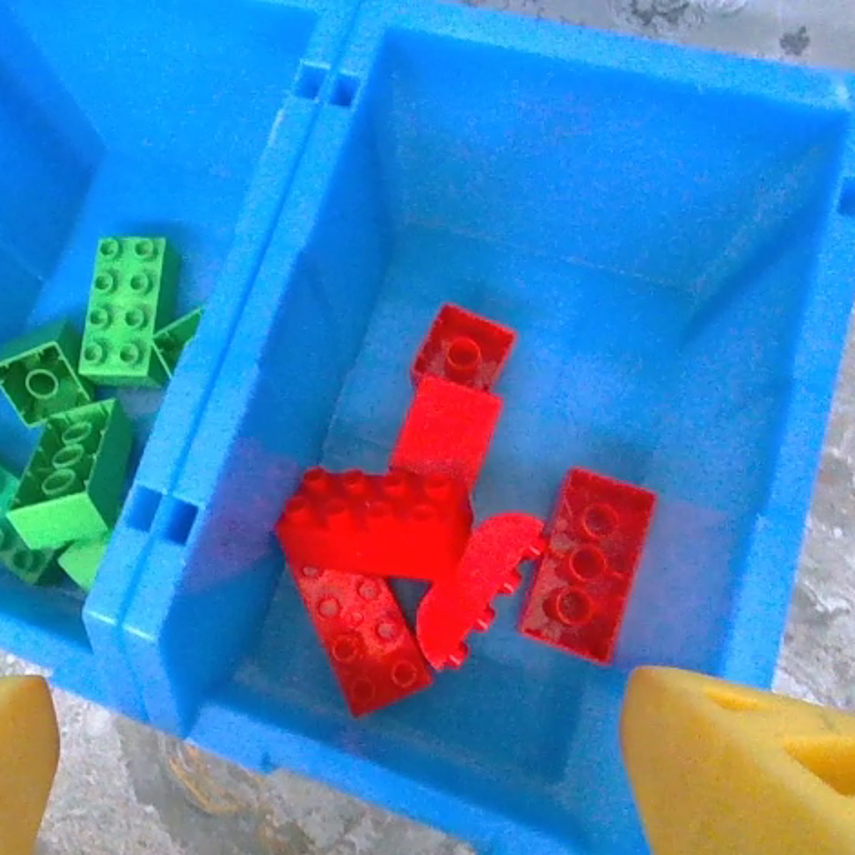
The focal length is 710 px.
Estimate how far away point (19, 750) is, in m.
0.084
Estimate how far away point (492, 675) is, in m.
0.270
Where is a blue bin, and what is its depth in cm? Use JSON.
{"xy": [650, 208], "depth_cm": 24.5}
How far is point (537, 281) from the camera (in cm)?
30.1
